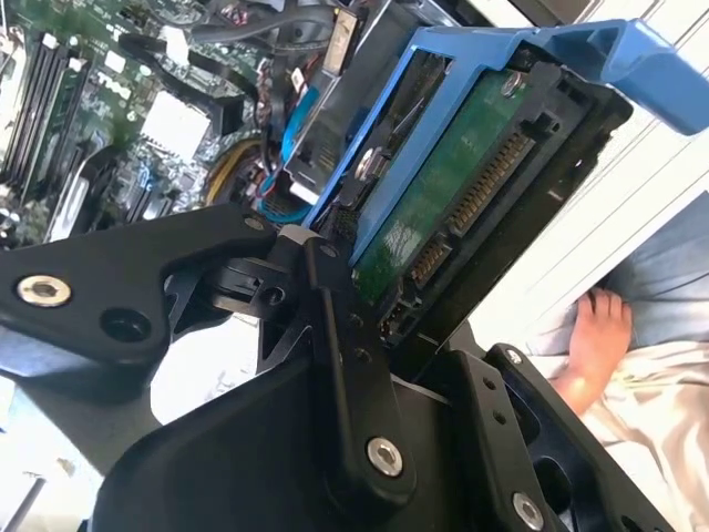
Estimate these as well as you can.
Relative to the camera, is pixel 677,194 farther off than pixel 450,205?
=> Yes
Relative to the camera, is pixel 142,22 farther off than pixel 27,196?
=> No
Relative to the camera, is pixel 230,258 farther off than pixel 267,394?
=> Yes
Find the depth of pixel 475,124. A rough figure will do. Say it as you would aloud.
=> Ten centimetres
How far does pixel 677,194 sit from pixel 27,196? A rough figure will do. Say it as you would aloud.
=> Sixty-one centimetres
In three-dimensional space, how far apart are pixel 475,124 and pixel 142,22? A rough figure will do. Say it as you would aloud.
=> Thirty-three centimetres
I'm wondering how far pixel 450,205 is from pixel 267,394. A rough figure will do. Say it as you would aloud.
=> Six centimetres
